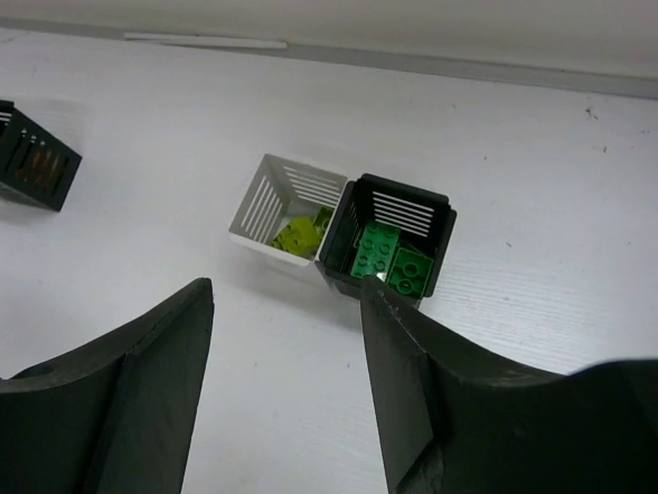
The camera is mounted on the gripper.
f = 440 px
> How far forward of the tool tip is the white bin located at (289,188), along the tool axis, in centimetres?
22.2
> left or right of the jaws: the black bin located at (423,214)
right
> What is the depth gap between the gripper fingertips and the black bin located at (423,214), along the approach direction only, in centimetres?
15.6
